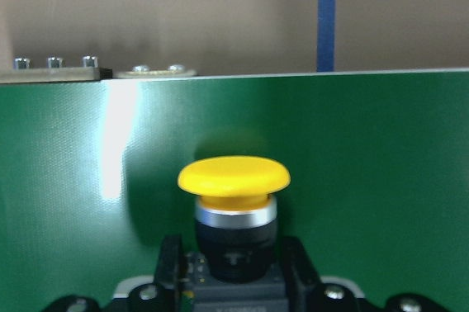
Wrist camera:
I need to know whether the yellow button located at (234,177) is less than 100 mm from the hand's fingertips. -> yes
